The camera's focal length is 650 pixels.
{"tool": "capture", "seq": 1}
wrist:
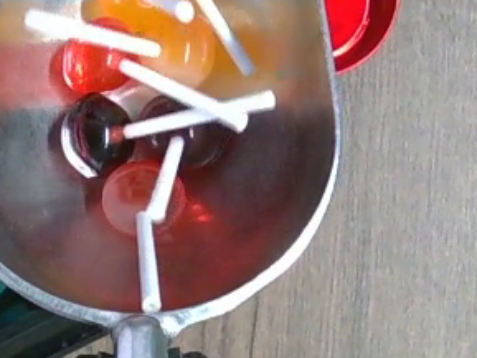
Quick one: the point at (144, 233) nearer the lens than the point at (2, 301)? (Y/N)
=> Y
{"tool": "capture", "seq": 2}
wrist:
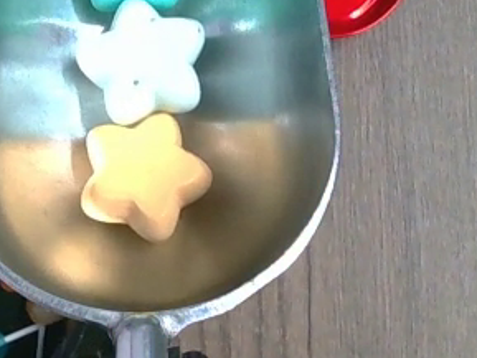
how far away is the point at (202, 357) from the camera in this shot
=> about 0.090 metres
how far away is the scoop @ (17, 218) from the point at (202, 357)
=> about 0.039 metres
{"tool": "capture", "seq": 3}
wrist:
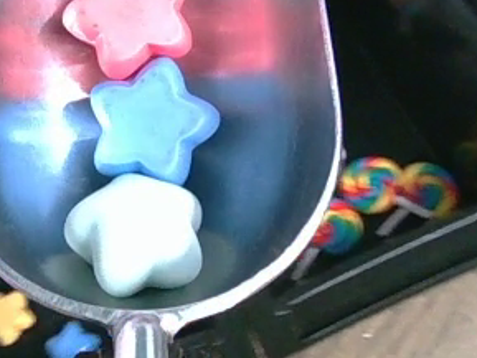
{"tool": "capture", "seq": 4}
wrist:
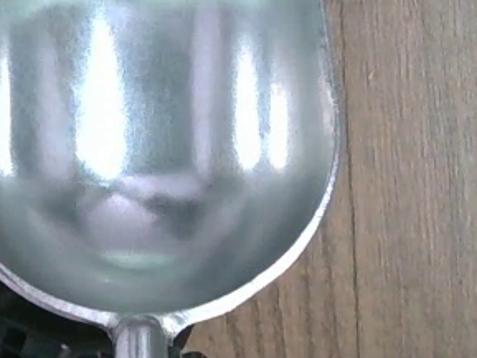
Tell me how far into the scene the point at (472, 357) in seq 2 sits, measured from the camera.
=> about 0.278 metres
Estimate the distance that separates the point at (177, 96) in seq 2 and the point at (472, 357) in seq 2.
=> about 0.213 metres
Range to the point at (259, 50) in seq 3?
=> about 0.110 metres
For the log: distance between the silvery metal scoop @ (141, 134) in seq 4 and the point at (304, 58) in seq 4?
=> about 0.028 metres
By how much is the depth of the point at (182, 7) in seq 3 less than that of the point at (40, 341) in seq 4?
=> 0.087 metres
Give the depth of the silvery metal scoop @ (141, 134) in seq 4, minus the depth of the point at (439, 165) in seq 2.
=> -0.174 metres
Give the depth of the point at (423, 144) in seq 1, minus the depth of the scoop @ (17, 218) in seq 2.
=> 0.164 metres
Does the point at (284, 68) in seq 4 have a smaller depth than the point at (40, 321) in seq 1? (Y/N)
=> Y
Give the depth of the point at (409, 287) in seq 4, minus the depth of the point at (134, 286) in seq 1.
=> 0.193 metres
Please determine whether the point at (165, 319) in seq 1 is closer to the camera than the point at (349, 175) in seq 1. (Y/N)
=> Y
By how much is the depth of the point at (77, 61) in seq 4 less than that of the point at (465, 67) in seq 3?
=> 0.152 metres
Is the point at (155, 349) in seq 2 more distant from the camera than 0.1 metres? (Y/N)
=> N
